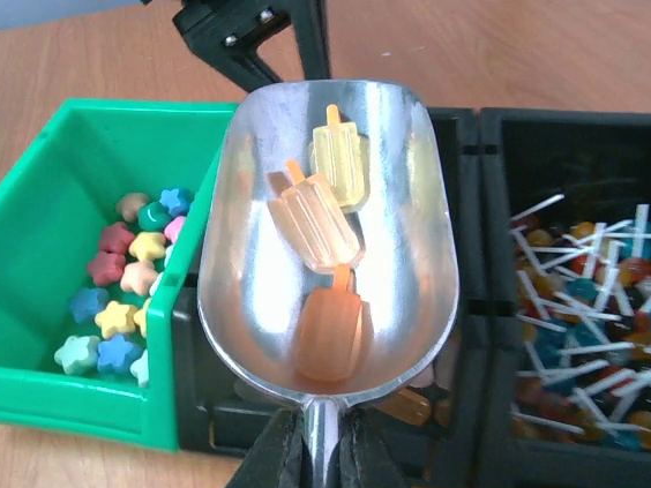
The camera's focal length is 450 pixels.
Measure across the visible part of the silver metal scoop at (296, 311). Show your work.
Real span ≈ 5.8 cm
Edges: (197, 300), (451, 328)
Span in the image = √((451 − 197)² + (328 − 300)²) = 256 px
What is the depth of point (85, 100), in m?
0.268
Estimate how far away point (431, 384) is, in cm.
22.0
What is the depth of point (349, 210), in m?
0.134
